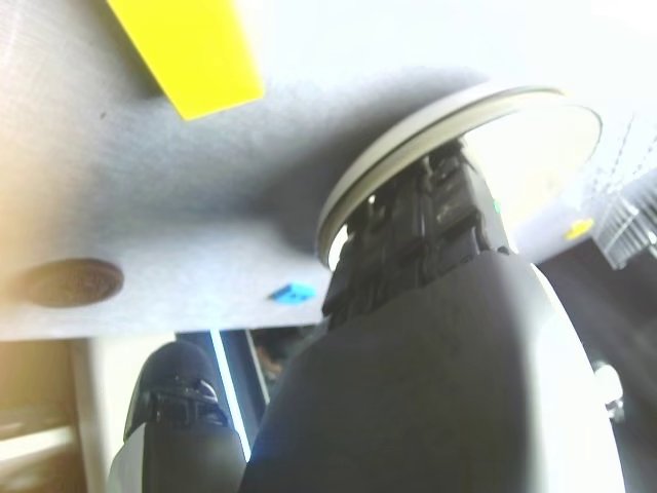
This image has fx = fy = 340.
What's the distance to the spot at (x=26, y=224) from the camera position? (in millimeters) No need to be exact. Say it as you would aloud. One hundred thirty-nine millimetres.
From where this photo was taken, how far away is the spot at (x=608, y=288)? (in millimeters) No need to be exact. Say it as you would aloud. Eight hundred twenty-six millimetres.
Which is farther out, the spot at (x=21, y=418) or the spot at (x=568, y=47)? The spot at (x=21, y=418).
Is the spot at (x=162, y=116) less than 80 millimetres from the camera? No.
